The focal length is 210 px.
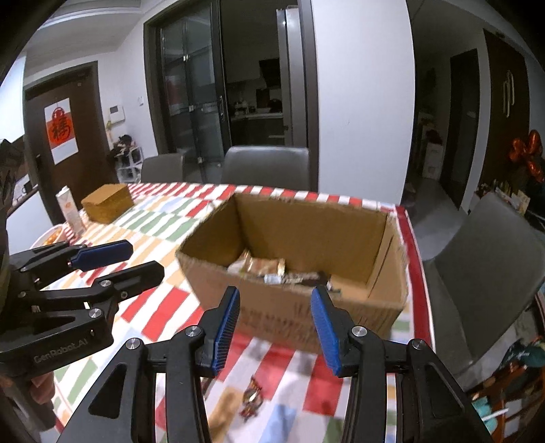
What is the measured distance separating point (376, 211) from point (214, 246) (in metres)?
0.22

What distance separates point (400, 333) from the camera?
249 millimetres

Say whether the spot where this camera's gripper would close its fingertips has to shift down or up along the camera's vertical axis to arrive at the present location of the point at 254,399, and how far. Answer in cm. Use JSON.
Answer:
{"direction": "down", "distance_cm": 15.7}

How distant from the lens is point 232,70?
2.79 m

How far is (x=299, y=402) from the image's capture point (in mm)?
193

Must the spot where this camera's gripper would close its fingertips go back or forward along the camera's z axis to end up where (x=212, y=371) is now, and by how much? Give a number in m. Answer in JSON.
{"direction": "back", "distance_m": 0.066}

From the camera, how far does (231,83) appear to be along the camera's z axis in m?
3.01

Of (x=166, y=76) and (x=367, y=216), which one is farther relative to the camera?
(x=166, y=76)

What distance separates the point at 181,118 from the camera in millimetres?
1567

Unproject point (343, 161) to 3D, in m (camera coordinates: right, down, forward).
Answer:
(0.431, -0.467, 1.238)

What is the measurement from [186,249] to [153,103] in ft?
6.66

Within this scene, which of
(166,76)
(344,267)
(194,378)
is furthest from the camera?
(166,76)

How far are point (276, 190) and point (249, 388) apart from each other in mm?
558

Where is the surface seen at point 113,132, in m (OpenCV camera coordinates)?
(-1.778, -1.122, 1.589)

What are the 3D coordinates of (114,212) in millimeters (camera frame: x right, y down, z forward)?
(-591, -82, 604)

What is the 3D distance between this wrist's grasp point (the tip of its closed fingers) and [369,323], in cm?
9.2

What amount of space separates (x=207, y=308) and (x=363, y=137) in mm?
1249

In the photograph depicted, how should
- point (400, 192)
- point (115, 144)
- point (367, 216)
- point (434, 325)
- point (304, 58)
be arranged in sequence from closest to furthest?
point (367, 216) → point (434, 325) → point (304, 58) → point (400, 192) → point (115, 144)

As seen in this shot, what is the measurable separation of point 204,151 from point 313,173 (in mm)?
1015

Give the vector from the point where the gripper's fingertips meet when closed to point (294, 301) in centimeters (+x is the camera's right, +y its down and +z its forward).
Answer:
(1.5, 1.9, 4.1)

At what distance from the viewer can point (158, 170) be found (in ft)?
2.90

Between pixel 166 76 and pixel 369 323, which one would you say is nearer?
pixel 369 323

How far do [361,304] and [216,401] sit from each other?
8.49 inches

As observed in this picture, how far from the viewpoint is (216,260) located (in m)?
0.29

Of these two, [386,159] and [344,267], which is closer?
[344,267]

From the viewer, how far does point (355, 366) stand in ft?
0.20

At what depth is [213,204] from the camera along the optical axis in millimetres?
615
